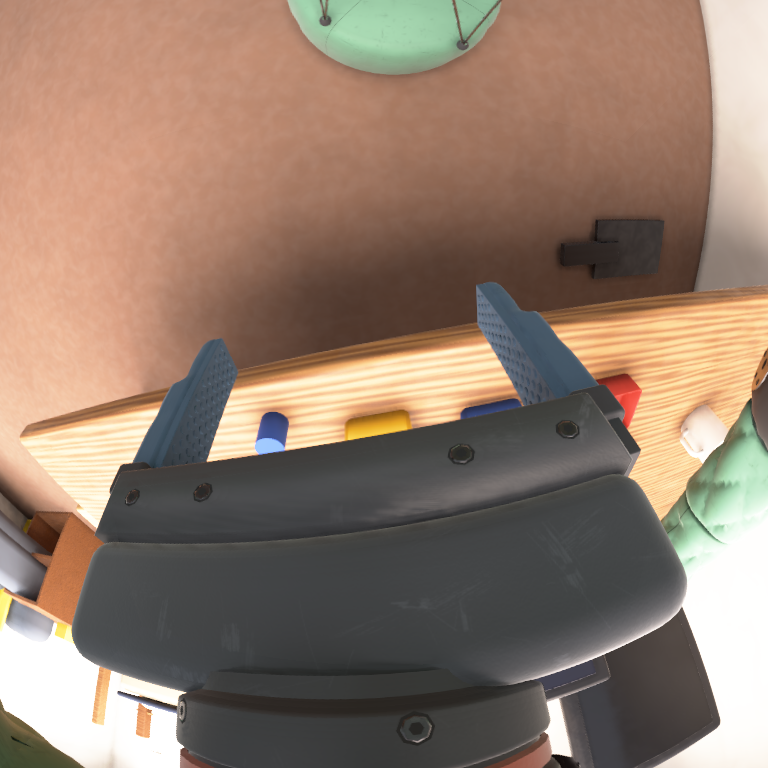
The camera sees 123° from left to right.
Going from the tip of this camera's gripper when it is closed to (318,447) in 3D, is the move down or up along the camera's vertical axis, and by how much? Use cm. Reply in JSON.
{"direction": "down", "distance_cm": 3.6}

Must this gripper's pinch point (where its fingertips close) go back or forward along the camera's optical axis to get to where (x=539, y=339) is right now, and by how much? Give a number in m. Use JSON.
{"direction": "back", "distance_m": 0.047}

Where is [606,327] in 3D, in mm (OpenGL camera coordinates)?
(308, 78, -426)

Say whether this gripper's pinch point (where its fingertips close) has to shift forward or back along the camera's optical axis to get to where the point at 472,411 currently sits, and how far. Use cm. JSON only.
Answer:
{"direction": "forward", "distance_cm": 33.1}

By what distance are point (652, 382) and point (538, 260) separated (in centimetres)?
75.3

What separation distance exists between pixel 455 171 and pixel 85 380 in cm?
172.9

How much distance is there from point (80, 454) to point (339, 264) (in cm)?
89.3

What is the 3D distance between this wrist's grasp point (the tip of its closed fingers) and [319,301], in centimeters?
106.1

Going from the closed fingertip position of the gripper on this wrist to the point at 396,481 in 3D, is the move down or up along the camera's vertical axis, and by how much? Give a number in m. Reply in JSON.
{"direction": "down", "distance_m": 0.040}

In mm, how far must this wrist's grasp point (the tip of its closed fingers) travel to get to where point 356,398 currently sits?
320

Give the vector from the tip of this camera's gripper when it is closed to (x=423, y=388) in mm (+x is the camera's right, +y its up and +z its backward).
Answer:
(66, -29, -315)

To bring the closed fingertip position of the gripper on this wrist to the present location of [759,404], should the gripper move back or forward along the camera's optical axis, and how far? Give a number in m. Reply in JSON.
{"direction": "forward", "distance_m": 0.018}

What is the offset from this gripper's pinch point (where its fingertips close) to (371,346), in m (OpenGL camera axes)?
(-0.001, 0.024, -0.305)

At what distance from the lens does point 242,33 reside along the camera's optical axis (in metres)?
0.596

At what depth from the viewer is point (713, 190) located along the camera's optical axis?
2.889 feet

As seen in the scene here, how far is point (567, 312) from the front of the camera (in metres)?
0.443

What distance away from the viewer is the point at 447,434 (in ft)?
0.212

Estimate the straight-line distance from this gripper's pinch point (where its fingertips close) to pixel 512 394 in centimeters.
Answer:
39.1

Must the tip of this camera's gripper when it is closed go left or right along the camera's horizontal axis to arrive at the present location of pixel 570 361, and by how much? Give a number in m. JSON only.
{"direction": "right", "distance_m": 0.068}

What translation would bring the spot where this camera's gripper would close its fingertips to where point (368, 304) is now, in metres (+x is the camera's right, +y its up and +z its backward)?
(-0.037, 0.244, -1.034)
